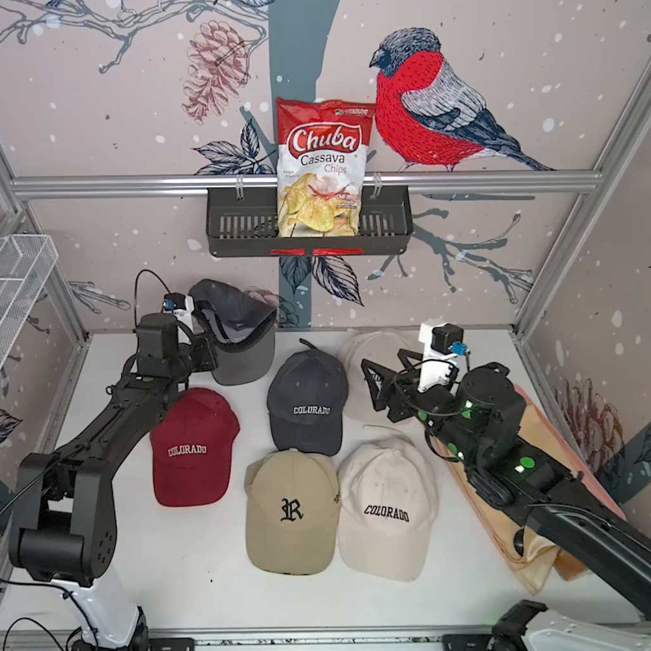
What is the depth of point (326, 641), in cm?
78.0
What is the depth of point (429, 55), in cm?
81.4
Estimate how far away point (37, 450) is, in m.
1.072
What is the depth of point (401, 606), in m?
0.814
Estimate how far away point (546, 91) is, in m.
0.846
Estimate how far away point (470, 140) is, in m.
0.927
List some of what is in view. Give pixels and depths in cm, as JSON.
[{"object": "cream Colorado baseball cap", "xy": [389, 496], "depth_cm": 86.7}, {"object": "khaki baseball cap", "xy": [292, 496], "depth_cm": 85.5}, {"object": "dark grey baseball cap", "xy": [307, 388], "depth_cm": 96.3}, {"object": "Chuba cassava chips bag", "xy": [321, 145], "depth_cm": 86.6}]
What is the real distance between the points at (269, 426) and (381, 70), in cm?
71.6
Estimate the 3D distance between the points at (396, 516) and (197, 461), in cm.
40.3
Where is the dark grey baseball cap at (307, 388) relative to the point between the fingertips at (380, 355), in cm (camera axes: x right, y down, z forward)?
-9.7, 6.1, 25.0
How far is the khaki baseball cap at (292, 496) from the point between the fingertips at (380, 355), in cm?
32.0
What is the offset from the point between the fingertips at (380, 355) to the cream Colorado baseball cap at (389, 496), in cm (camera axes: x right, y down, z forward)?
5.1, 25.8, 15.4
